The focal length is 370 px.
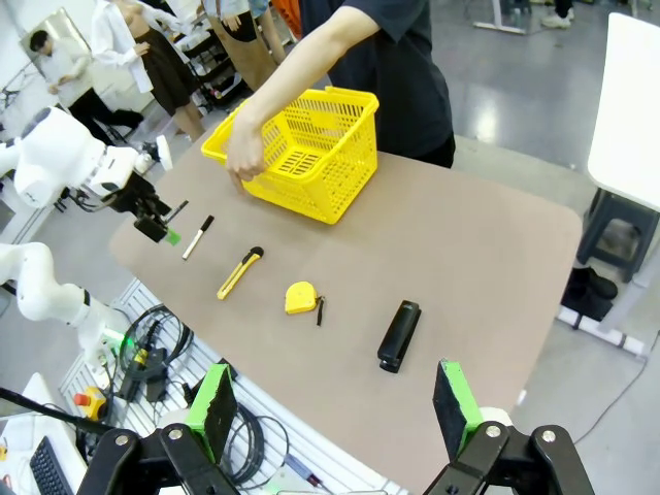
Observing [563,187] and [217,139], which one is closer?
[217,139]

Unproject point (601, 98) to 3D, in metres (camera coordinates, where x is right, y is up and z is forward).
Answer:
(0.764, 0.445, 0.783)

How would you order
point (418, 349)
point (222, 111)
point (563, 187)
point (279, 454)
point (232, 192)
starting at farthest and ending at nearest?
1. point (222, 111)
2. point (563, 187)
3. point (232, 192)
4. point (279, 454)
5. point (418, 349)

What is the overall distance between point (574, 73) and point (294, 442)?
299.9cm

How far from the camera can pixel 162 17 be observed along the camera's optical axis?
6.270 ft

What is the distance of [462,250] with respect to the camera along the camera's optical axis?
2.212 ft

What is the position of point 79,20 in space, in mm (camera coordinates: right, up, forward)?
(-2950, 2796, 3041)

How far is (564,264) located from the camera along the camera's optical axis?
23.14 inches

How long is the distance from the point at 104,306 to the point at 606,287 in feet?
6.045

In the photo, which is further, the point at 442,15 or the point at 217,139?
the point at 442,15

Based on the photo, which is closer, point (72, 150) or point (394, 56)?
point (72, 150)

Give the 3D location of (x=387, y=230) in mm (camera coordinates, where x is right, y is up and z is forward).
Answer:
(117, 54, 752)

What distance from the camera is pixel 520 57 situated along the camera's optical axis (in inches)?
95.52

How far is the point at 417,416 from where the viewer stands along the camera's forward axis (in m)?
0.542

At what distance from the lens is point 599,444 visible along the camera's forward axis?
3.359 ft

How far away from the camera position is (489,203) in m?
0.708

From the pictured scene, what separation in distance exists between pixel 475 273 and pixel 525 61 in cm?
265.6

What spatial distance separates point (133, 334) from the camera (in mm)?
1004

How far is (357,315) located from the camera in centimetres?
67.3

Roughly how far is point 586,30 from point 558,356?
3.137 metres

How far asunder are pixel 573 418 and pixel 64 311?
1.730 metres

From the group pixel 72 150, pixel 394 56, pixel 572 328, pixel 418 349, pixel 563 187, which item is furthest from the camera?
pixel 563 187

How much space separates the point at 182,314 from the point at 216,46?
9.747 feet
